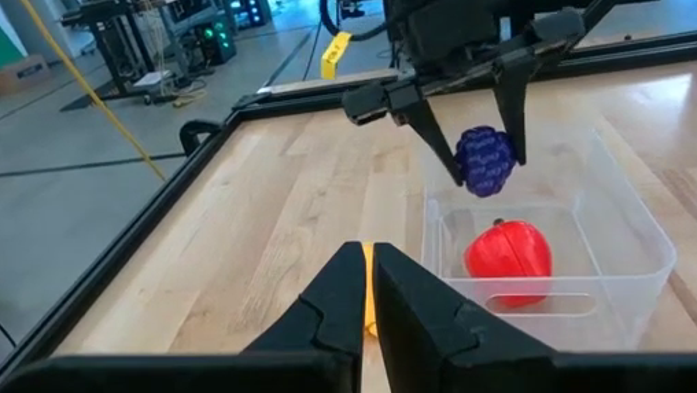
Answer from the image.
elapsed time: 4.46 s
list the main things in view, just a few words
robot grippers, toy fruits, clear plastic bin, wooden table

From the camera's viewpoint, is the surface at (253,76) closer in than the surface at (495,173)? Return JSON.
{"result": false}

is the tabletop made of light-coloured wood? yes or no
yes

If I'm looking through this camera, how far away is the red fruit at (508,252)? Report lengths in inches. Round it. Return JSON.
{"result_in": 12}

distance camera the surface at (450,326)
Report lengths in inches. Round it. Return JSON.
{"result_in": 3}

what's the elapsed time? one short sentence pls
The elapsed time is 4.46 s.

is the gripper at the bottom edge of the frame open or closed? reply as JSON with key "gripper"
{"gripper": "closed"}

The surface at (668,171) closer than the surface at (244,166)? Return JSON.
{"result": true}

